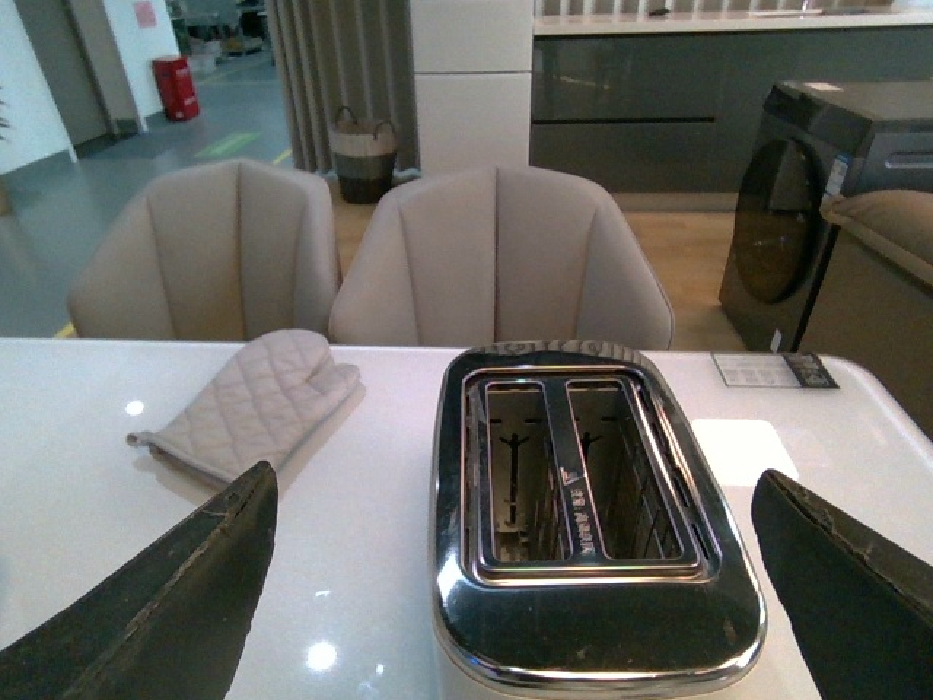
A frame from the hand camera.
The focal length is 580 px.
From where the fingers are now, what move reaches the toaster located at x=583, y=511? Give all three directions. Reply in plain English.
=> Relative to the gripper's fingertips, the toaster located at x=583, y=511 is positioned 5.4 cm to the right, 15.7 cm down and 15.1 cm forward.
